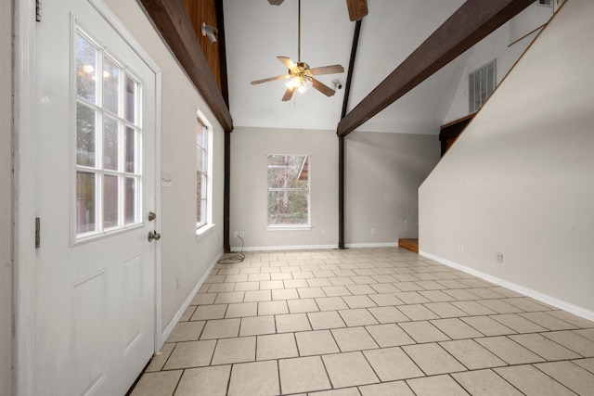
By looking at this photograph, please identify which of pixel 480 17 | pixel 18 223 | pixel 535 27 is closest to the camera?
pixel 18 223

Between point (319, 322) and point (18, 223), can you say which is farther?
point (319, 322)

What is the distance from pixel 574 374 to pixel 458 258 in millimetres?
2258

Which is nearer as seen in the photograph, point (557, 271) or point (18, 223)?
point (18, 223)

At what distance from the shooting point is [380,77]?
442 cm

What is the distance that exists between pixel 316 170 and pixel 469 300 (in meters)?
3.39

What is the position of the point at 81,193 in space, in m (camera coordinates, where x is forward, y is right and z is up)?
(1.05, -0.97, 0.02)

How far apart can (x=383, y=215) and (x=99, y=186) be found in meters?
5.13

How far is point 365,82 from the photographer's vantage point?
174 inches

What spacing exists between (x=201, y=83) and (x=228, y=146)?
2.12 metres

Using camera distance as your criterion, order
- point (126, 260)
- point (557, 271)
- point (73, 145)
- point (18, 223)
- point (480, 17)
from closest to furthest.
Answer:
point (18, 223) < point (73, 145) < point (126, 260) < point (480, 17) < point (557, 271)

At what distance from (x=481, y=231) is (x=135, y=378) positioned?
4.10m

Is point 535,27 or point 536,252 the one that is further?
point 535,27

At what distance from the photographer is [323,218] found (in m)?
5.12

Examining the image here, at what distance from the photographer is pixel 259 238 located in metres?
4.92

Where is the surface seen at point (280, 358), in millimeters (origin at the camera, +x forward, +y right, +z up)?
(1660, -116, -1147)

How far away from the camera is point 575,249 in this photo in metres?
2.30

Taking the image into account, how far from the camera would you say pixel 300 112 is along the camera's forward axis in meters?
4.80

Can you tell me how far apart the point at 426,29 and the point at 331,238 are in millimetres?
4203

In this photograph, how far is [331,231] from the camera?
514cm

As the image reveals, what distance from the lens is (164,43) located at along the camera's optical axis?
187cm

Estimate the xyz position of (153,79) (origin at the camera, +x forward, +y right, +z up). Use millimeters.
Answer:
(1643, -1013, 839)

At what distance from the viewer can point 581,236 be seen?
7.43 feet
